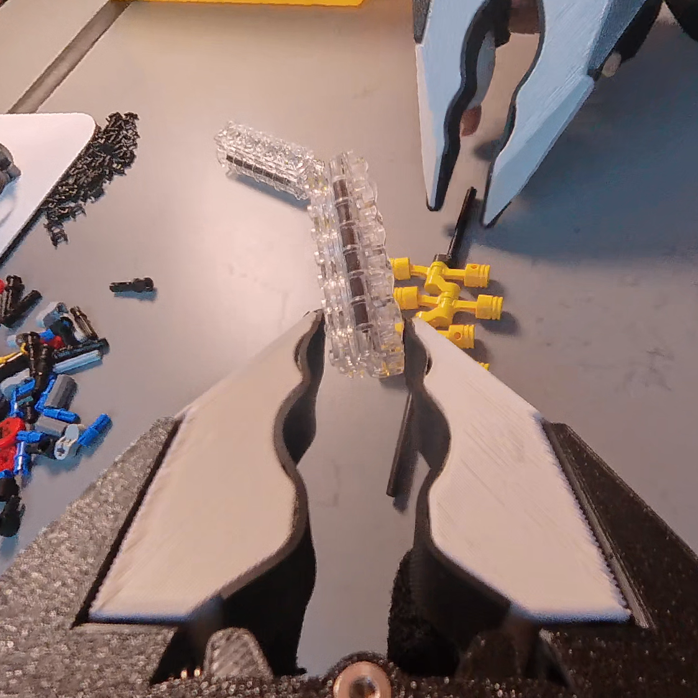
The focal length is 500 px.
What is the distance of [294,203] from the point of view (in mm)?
274

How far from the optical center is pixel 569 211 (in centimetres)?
22.4

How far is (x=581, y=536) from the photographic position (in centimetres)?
7.1

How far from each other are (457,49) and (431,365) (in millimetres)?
154

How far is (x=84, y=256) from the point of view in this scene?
29.4cm

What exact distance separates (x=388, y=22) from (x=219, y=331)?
0.251m

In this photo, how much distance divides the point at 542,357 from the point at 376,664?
0.156 m

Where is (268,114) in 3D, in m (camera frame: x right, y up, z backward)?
(-0.049, 0.145, -0.324)

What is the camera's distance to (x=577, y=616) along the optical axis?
0.060m

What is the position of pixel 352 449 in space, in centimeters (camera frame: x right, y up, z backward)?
(0.2, -3.9, -19.0)

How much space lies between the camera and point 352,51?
0.338 meters

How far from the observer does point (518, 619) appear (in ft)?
0.200

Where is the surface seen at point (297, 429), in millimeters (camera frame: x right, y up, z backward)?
(-10, -17, -103)

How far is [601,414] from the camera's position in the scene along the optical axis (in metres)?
0.172

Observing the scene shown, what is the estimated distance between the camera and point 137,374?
237mm
